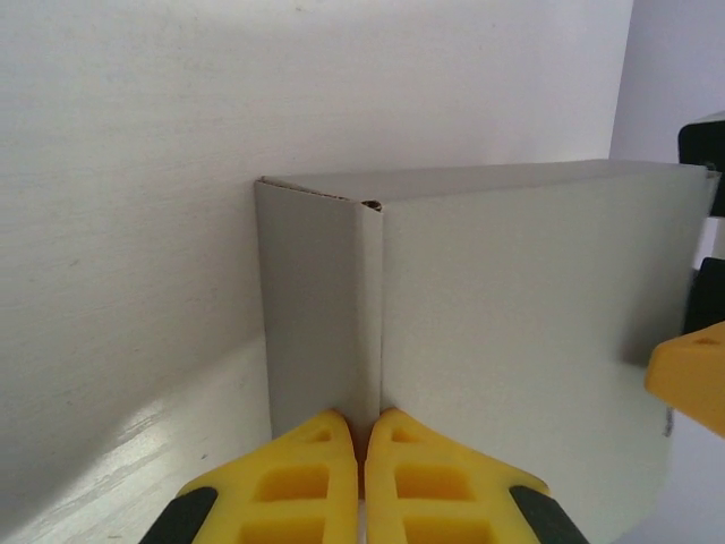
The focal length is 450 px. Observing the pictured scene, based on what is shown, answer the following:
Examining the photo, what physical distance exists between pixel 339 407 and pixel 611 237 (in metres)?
0.096

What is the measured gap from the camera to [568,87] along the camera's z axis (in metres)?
0.305

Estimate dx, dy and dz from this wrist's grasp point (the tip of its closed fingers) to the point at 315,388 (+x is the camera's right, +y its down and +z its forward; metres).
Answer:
(-0.011, -0.009, 0.006)

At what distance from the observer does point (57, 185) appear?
0.223 ft

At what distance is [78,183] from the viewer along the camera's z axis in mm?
71

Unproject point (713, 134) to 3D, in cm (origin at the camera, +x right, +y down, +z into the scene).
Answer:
(14.1, -5.5, 17.4)

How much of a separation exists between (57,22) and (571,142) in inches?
13.90

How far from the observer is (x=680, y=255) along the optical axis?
0.532 ft

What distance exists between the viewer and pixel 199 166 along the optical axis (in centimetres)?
8.7

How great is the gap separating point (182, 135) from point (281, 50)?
3.2cm

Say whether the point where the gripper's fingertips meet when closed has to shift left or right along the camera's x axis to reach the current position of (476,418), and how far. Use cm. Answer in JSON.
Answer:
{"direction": "right", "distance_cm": 2.8}

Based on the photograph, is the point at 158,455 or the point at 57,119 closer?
the point at 57,119

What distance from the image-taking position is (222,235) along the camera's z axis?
0.095m

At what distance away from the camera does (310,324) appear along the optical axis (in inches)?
3.77

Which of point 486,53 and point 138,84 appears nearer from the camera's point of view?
point 138,84

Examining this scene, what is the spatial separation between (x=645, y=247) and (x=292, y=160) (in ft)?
0.390

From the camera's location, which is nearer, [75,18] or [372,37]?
[75,18]

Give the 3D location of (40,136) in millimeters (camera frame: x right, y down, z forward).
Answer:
(-47, -20, 65)

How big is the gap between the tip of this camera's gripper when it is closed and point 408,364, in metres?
0.017

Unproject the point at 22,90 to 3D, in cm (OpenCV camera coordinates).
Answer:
(-4.8, -2.6, 6.2)

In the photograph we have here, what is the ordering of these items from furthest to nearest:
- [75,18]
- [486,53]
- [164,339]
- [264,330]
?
[486,53] → [264,330] → [164,339] → [75,18]

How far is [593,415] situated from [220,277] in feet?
0.433

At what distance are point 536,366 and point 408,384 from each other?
4.8 centimetres

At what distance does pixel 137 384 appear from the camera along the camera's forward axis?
0.279 feet

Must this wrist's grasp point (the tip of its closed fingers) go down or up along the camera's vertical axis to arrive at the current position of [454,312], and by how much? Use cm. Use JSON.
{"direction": "up", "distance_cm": 2.6}

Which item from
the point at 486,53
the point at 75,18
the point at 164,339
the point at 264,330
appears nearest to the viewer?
the point at 75,18

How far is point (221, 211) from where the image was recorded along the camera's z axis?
0.307 ft
